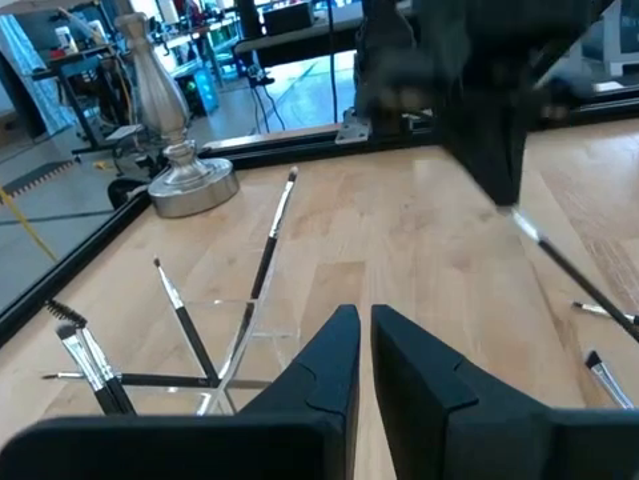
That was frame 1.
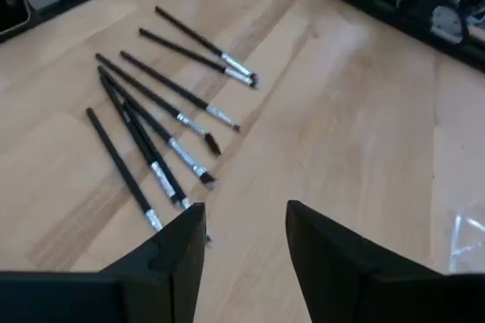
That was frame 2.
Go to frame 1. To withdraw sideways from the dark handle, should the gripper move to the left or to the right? left
